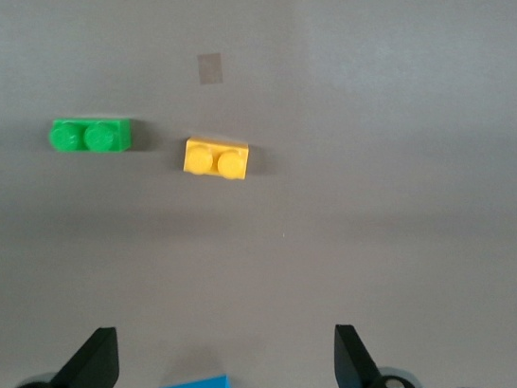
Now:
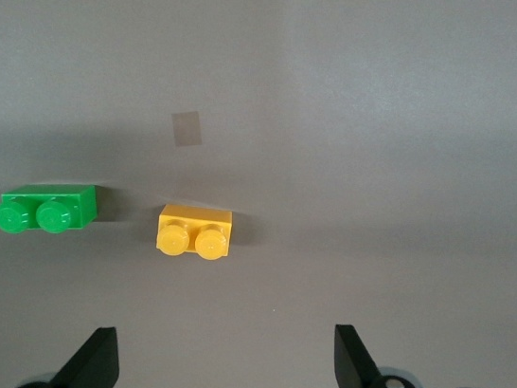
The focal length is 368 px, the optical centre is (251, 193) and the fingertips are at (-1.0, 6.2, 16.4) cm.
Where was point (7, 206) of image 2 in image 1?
[59, 127]
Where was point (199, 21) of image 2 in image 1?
out of view
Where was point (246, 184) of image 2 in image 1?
[261, 119]
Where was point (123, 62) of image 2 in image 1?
[156, 7]
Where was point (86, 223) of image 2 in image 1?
[123, 148]
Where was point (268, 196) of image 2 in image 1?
[280, 131]
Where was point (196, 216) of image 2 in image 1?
[218, 143]
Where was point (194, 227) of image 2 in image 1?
[216, 152]
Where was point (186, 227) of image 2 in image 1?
[209, 150]
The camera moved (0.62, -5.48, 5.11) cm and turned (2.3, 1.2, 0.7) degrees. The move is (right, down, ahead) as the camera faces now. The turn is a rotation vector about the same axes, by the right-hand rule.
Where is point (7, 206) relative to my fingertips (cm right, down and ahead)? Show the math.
Match in image 1: (59, 127)
Lens distortion: small
Corrected for the turn = (59, 127) rotated by (-2.3, -1.2, -0.7) degrees = (50, 144)
Disparity in y = 144 − 206 = -62 px
Pixels from centre = 144 − 193 = -49 px
Depth = (focal length × move down − pixels from centre × move ahead) ÷ disparity = (368 × (-5.48) − (-49) × 5.11) ÷ (-62) = (-2016.64 − (-250.39)) ÷ (-62) = -1766.25 ÷ (-62) = 28.5 cm
Right of the camera ≈ -19.1 cm
Down from the camera ≈ 1.0 cm
Offset = (right, down, depth) − fingertips = (-19.1, 1.0, 28.5) − (-1.0, 6.2, 16.4) = (-18.1, -5.2, 12.1) cm
Between the fingers? no
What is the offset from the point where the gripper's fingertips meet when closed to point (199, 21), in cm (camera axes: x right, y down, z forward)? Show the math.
Match in image 1: out of view, so can't triangulate
Estimated depth ≈ 31.1 cm
Right of the camera ≈ -4.4 cm
Down from the camera ≈ -14.7 cm
Offset = (right, down, depth) − fingertips = (-4.4, -14.7, 31.1) − (-1.0, 6.2, 16.4) = (-3.4, -20.9, 14.7) cm
Between the fingers? no
